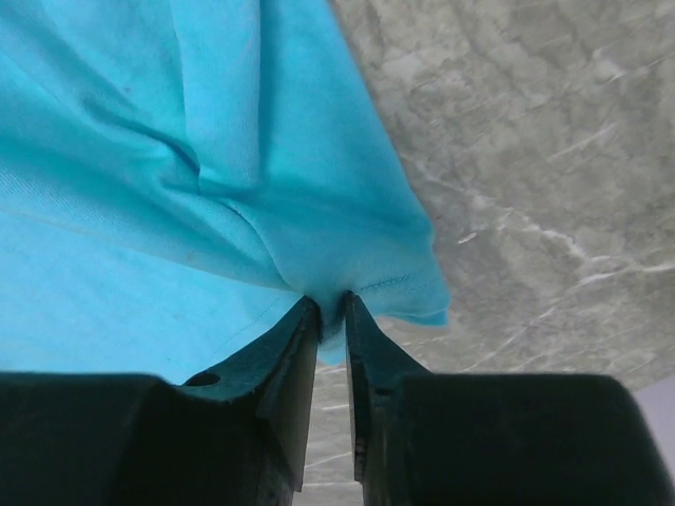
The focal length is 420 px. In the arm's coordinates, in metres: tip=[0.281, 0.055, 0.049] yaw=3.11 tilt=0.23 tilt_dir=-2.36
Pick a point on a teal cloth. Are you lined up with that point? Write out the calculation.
Teal cloth: pixel (195, 144)
Where the gripper would land: (329, 292)
Error right in the image ≈ -0.039 m
Error up in the image ≈ 0.051 m
Image right, in the arm's axes = (cos(yaw), sin(yaw)) = (cos(3.11), sin(3.11)) = (-1.000, 0.032)
Image up, in the arm's axes = (-sin(yaw), cos(yaw)) = (-0.032, -1.000)
Move = error right * image right + error up * image up = -0.039 * (-1.000, 0.032) + 0.051 * (-0.032, -1.000) = (0.037, -0.052) m
Goal = tip + move = (0.281, 0.055) + (0.037, -0.052) = (0.318, 0.003) m
Length of the move = sqrt(0.037^2 + (-0.052)^2) = 0.064 m
Lined up (within 0.02 m)? 0.064 >= 0.02, so no
